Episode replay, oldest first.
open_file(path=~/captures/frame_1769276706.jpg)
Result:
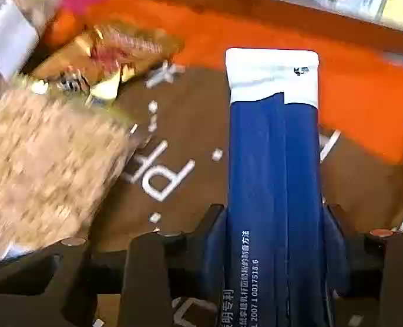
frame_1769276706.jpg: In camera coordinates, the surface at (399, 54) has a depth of 23.2 cm.
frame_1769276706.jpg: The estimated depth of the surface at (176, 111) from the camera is 22.8 cm.
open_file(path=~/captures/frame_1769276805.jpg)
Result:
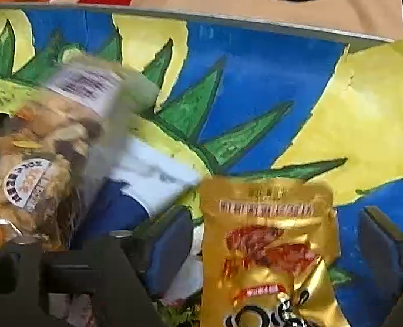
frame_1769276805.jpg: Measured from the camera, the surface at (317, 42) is 24.7 cm away.
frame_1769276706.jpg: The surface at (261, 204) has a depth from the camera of 14.2 cm.
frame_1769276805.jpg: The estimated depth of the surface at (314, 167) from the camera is 21.6 cm.
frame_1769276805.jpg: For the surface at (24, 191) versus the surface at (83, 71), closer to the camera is the surface at (24, 191).
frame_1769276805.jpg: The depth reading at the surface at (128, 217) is 17.1 cm.
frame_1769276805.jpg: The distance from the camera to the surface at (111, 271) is 8.4 cm.
